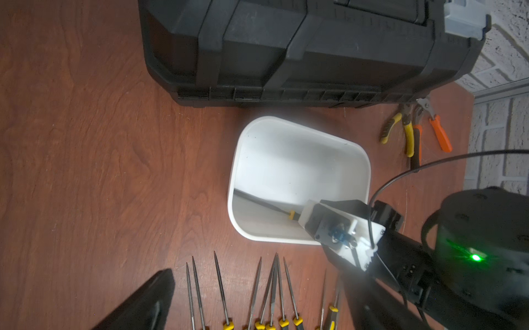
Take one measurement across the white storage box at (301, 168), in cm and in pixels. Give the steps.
Physical size: about 16.2 cm
Edge pixels: (289, 242), (309, 128)
Apparent size = sqrt((309 - 289)^2 + (242 - 128)^2) = 116 px
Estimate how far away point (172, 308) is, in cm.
28.1
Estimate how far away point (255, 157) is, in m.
0.319
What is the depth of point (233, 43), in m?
0.140
